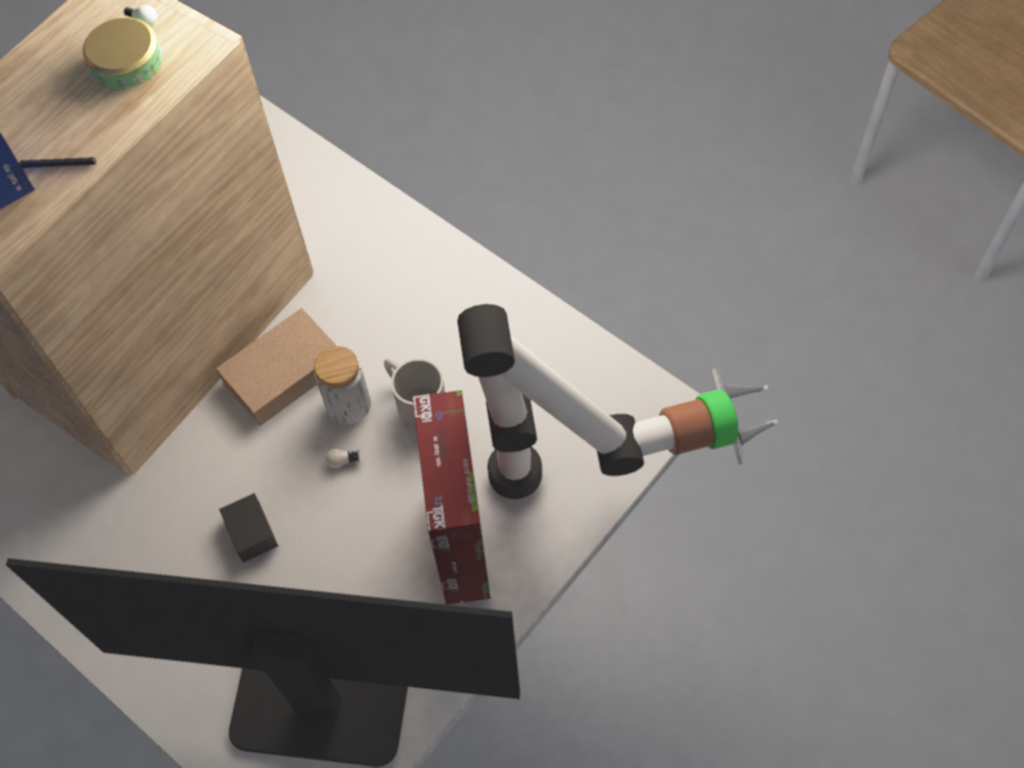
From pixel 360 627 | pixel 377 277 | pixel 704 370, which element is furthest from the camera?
pixel 704 370

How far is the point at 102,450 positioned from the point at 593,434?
0.692 meters

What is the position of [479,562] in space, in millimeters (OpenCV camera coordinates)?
(-40, 221, 1604)

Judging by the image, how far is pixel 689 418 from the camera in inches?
66.17

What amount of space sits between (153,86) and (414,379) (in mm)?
564

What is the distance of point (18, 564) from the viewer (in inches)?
52.21

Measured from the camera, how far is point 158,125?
4.849 feet

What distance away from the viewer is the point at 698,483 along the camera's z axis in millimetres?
2801

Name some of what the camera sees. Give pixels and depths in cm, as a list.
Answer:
- bulb [142, 14]: 152.0 cm
- jar [342, 385]: 175.7 cm

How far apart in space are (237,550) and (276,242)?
43.8 centimetres

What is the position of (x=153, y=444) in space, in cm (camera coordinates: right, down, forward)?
(-51.0, 8.6, 183.7)

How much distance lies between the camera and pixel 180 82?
1.500 m

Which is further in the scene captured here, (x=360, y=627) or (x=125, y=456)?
(x=125, y=456)

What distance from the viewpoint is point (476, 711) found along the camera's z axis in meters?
2.587

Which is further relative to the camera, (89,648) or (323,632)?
(89,648)

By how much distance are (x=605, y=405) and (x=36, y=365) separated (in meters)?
0.772

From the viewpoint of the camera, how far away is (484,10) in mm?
3454

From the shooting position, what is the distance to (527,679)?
2.614 m
